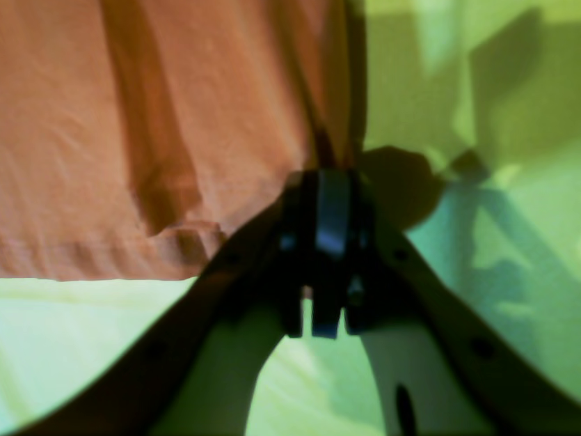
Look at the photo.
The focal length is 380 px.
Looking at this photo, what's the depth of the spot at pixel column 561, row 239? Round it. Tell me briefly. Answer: The spot at pixel column 561, row 239 sits about 12cm away.
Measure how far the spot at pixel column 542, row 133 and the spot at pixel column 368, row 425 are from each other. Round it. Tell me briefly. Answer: Looks like 14cm.
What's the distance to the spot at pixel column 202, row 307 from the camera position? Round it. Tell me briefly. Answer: I'd say 7cm.
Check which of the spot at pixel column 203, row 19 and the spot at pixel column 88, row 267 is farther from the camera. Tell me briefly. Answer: The spot at pixel column 88, row 267 is further away.
